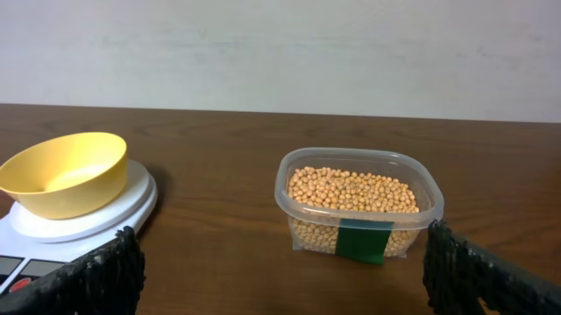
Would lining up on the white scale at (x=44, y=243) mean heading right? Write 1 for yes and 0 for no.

0

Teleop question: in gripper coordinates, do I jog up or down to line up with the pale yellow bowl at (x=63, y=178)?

Move the gripper down.

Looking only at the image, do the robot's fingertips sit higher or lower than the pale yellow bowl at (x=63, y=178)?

In the image, the robot's fingertips appear lower than the pale yellow bowl at (x=63, y=178).

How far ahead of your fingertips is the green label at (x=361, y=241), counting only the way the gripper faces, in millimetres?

140 mm ahead.

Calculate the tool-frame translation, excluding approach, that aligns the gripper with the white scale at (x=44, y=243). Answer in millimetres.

Shift 234 mm left and 125 mm down.

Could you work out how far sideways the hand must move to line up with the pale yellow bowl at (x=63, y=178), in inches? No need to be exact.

Just about 10 in left.

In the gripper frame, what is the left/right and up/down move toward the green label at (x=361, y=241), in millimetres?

Shift 79 mm right and 114 mm down.

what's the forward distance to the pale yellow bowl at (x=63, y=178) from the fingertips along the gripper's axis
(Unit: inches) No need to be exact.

Estimated 9 in.

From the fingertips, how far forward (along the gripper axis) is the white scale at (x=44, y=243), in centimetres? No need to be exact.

Roughly 15 cm.

